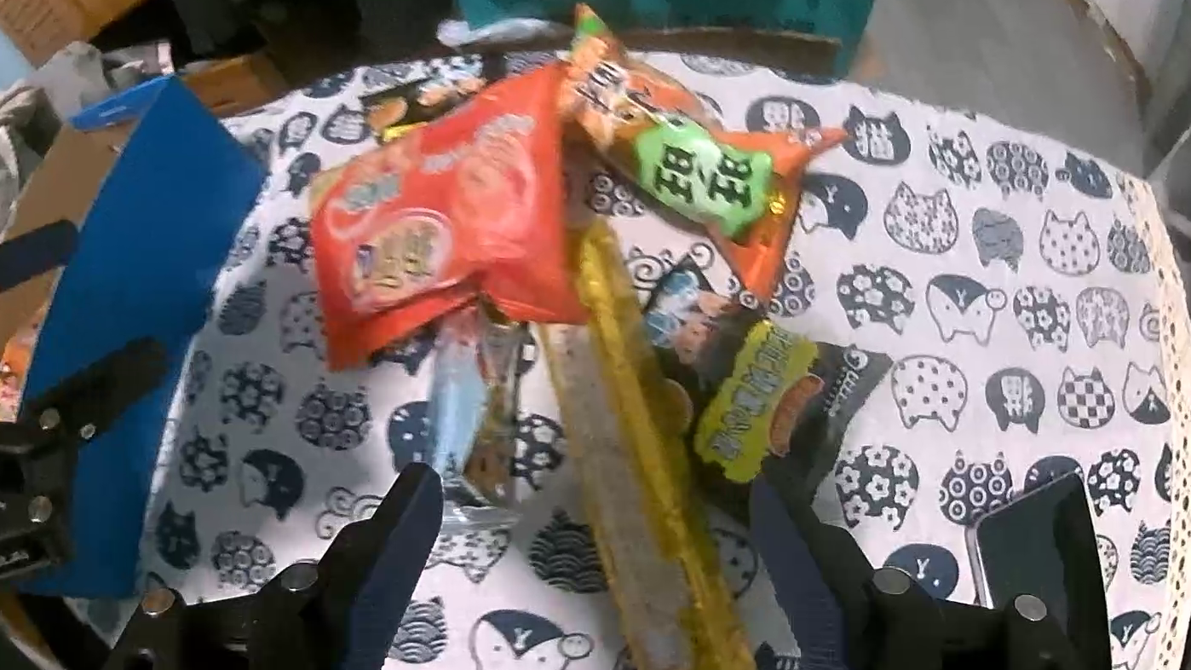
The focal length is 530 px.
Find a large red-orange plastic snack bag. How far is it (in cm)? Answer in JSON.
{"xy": [445, 215], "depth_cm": 18.1}
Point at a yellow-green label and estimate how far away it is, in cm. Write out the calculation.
Position in the image: (769, 411)
Endpoints: (715, 470), (791, 333)
Span in pixels = sqrt((791 - 715)^2 + (470 - 333)^2) = 157 px
Real span ≈ 5.9 cm
Depth = focal length * real span / span in pixels = 530 * 5.9 / 157 = 19.9 cm
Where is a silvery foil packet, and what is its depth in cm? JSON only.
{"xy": [480, 421], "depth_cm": 20.2}
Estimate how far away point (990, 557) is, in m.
0.16
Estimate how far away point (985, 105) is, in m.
0.68
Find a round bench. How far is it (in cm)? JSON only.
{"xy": [1000, 268], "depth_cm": 21.2}
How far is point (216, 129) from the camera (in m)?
0.24
